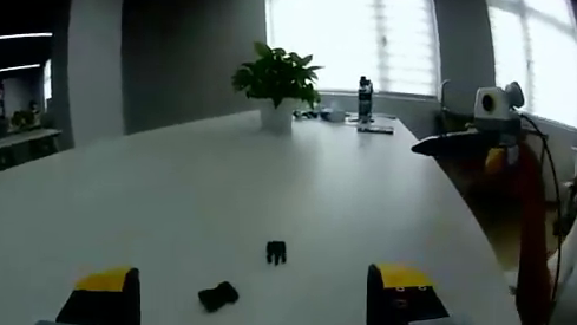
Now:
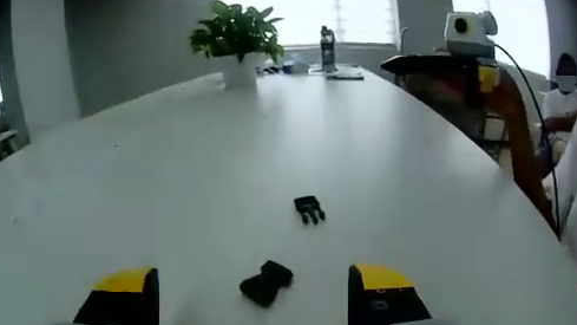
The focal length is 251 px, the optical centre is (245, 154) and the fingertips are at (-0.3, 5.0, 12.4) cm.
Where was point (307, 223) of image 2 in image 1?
[270, 263]
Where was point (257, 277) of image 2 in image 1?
[212, 290]
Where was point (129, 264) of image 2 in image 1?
[115, 265]
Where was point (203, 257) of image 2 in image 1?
[182, 269]
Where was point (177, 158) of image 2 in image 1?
[194, 189]
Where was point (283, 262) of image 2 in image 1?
[235, 285]
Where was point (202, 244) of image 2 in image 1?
[185, 260]
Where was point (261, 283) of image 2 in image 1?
[213, 294]
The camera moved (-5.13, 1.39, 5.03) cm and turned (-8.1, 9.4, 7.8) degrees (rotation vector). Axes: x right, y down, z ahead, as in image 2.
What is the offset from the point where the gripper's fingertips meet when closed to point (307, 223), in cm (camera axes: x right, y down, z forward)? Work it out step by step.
Match in image 1: (270, 263)
Lens distortion: small
With the camera's turn undone = (270, 263) rotated by (8.1, -9.4, -7.8) degrees = (240, 221)
Parallax in x = 240 - 307 = -67 px
Pixels from centre = 240 - 245 = -5 px
Depth = (focal length * move right - pixels from centre * move ahead) / parallax = (251 * (-5.13) - (-5) * 5.03) / (-67) = (-1287.63 - (-25.15)) / (-67) = -1262.48 / (-67) = 18.8 cm
Right of the camera ≈ 4.9 cm
Down from the camera ≈ 5.5 cm
Offset = (right, down, depth) - fingertips = (4.9, 5.5, 18.8) - (-0.3, 5.0, 12.4) = (5.2, 0.5, 6.4) cm
Would closing now pinch that exact spot? no
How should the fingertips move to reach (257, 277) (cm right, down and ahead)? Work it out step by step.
Match in image 1: (212, 290)
Lens distortion: significant, but it mostly cancels in the depth
With the camera's turn undone = (212, 290) rotated by (8.1, -9.4, -7.8) degrees = (189, 256)
Parallax in x = 189 - 257 = -68 px
Pixels from centre = 189 - 245 = -56 px
Depth = (focal length * move right - pixels from centre * move ahead) / parallax = (251 * (-5.13) - (-56) * 5.03) / (-68) = (-1287.63 - (-281.68)) / (-68) = -1005.95 / (-68) = 14.8 cm
Right of the camera ≈ 0.8 cm
Down from the camera ≈ 7.9 cm
Offset = (right, down, depth) - fingertips = (0.8, 7.9, 14.8) - (-0.3, 5.0, 12.4) = (1.1, 2.9, 2.4) cm
Would closing now pinch that exact spot? no
